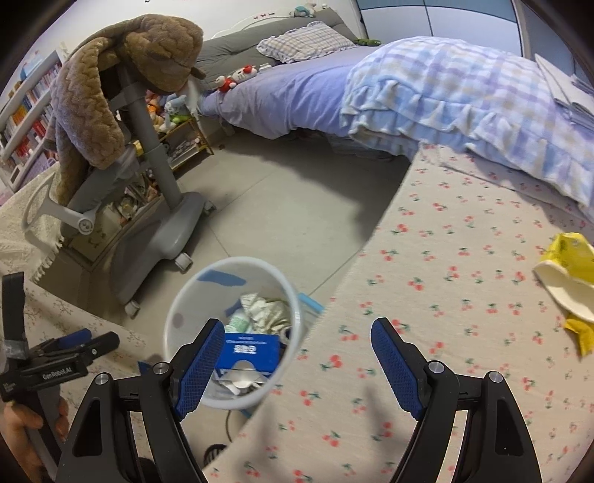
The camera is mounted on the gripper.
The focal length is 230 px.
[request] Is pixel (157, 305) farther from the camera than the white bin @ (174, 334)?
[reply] Yes
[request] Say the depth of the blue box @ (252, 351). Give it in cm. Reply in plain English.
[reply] From where the picture was taken, the blue box @ (252, 351) is about 26.7cm away.
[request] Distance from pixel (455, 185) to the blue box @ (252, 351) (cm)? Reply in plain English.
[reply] The vector from the blue box @ (252, 351) to pixel (455, 185) has a length of 34.3cm.
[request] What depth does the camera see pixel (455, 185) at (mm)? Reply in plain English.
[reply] Seen from the camera, pixel (455, 185) lies at a depth of 242mm.
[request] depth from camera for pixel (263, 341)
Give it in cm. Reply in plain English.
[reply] Measured from the camera, pixel (263, 341) is 27.2cm away.
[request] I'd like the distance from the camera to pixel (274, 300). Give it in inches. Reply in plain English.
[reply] The estimated depth of pixel (274, 300) from the camera is 12.3in.
